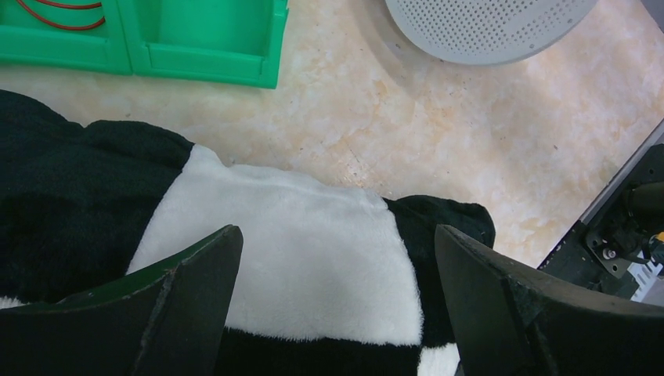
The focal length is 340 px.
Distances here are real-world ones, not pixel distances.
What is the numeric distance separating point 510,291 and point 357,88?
1.023ft

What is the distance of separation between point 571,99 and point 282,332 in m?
0.471

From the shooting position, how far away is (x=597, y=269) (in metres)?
0.408

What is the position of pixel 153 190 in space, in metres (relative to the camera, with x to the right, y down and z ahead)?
(-0.094, 0.001, 0.173)

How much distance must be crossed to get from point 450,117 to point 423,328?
267mm

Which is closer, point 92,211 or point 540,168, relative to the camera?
point 92,211

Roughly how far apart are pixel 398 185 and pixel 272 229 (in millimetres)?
207

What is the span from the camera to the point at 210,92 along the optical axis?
32.5cm

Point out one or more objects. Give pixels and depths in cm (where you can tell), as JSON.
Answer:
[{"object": "checkered pillow", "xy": [290, 251], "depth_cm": 17.9}, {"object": "green tray", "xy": [196, 47]}]

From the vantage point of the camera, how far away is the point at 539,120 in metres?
0.420

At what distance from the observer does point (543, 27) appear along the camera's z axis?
11.79 inches

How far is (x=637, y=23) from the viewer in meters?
0.484

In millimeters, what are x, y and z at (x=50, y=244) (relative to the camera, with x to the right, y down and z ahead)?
(-113, 22, 132)

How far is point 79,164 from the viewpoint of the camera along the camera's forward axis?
172 mm

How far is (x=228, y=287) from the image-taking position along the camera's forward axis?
0.130m

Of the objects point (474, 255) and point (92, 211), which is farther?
point (92, 211)

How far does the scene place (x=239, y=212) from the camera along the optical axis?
0.182 metres

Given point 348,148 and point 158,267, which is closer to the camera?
point 158,267
